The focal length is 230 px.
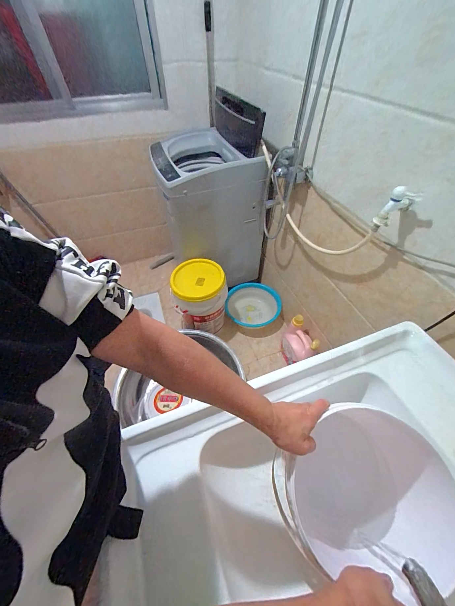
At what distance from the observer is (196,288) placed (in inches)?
45.63

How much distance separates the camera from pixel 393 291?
0.743 m

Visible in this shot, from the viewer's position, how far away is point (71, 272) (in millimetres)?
221

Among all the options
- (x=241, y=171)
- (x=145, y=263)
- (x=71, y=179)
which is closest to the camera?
(x=241, y=171)

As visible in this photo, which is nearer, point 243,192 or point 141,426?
point 141,426

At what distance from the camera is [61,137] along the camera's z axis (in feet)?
3.922

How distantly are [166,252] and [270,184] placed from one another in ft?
2.995

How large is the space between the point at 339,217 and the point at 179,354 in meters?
0.824

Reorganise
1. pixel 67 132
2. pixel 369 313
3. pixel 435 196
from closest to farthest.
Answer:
pixel 435 196, pixel 369 313, pixel 67 132

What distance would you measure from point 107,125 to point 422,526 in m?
1.742

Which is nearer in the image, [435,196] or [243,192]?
[435,196]

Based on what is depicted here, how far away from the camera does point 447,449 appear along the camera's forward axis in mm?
466

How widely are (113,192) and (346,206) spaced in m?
1.338

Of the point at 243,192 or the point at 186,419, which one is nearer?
the point at 186,419

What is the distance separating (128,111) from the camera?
45.06 inches

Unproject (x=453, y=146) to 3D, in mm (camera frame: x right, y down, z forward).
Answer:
(520, -361, 531)

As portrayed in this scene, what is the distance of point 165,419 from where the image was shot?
1.527 feet

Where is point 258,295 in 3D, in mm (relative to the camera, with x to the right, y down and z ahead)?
(200, -50, 1500)

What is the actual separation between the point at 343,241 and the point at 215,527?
2.969 ft

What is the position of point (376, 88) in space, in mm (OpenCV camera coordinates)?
(397, -575, 618)

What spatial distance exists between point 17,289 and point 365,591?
1.656 ft

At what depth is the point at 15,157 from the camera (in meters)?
1.267

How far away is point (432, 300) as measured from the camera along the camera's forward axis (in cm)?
63.2
